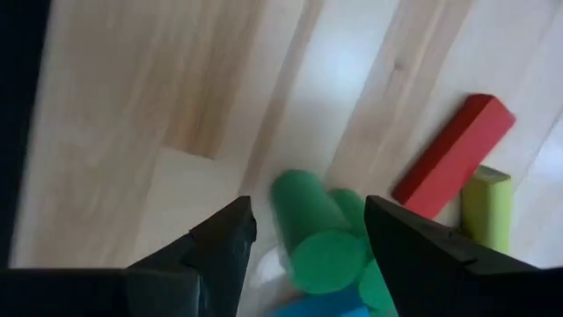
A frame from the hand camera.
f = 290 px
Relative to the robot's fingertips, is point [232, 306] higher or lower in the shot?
lower
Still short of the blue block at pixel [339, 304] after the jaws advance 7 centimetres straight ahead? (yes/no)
no
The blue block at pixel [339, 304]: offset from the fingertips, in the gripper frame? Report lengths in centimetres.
right 2.0 centimetres; down 8.1 centimetres; forward 3.0 centimetres
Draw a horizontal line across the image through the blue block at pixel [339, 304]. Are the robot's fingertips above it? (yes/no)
yes
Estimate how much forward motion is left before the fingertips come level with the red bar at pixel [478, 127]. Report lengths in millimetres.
52 millimetres
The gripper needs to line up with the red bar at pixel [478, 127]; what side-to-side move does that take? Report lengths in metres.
right 0.091 metres
